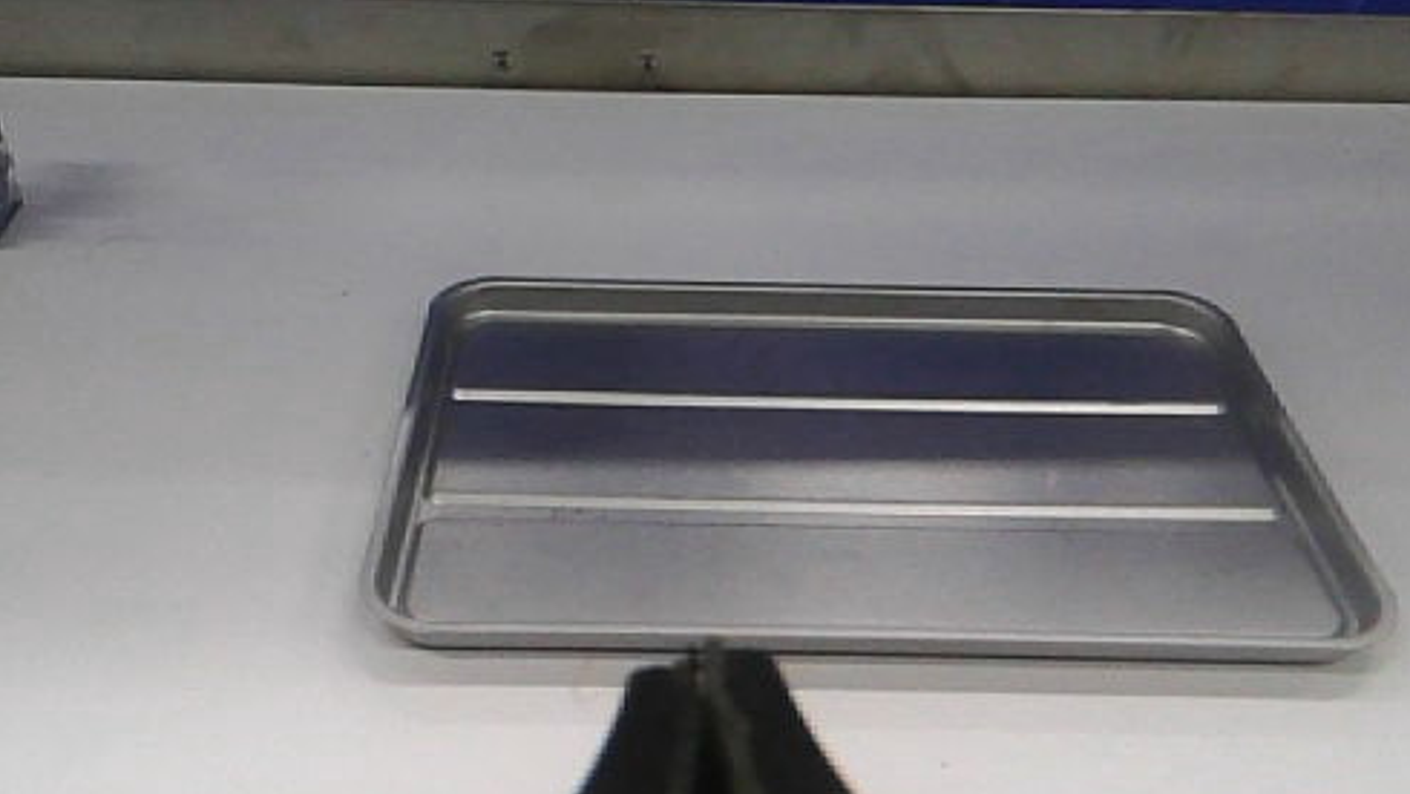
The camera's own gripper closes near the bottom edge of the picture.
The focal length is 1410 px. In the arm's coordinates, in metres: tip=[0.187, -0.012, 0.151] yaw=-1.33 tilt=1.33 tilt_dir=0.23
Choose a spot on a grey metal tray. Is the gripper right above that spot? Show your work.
Grey metal tray: at (646, 467)
Spot straight below the gripper: below the image
Error right in the image: about -0.012 m
Error up in the image: about 0.216 m
Image right, in the arm's axes = (cos(yaw), sin(yaw)) = (cos(-1.33), sin(-1.33)) = (0.238, -0.971)
Image up, in the arm's axes = (-sin(yaw), cos(yaw)) = (0.971, 0.238)
Move = error right * image right + error up * image up = -0.012 * (0.238, -0.971) + 0.216 * (0.971, 0.238) = (0.207, 0.063) m
Goal = tip + move = (0.187, -0.012) + (0.207, 0.063) = (0.394, 0.051) m
Distance to move = sqrt(0.207^2 + 0.063^2) = 0.216 m
Lined up (within 0.02 m)? 0.216 >= 0.02, so no
